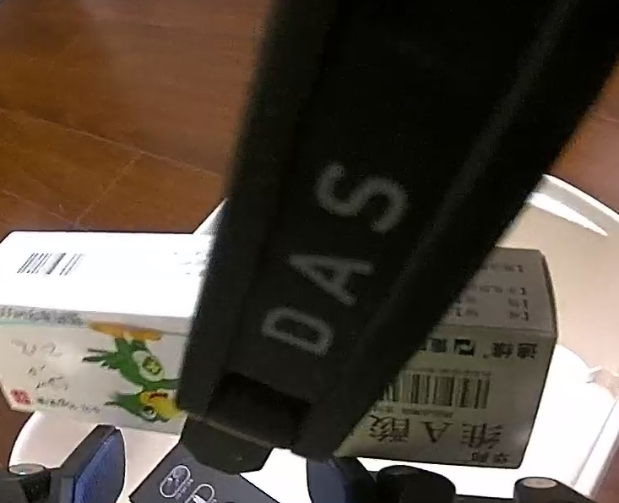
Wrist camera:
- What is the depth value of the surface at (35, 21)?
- Close to 1246 millimetres.
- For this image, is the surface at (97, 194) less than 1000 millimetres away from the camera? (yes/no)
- Yes
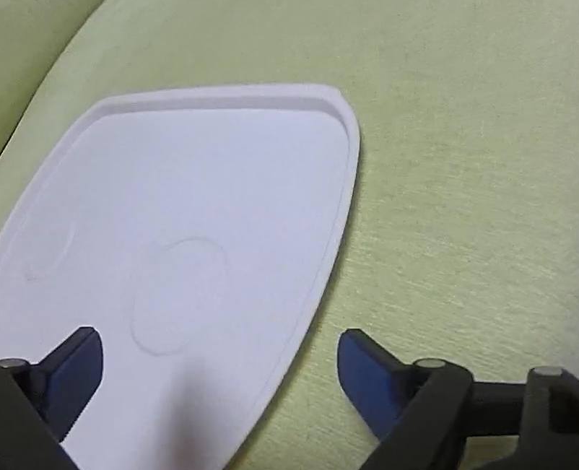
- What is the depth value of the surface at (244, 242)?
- Close to 238 millimetres.
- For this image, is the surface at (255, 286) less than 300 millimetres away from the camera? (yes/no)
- Yes
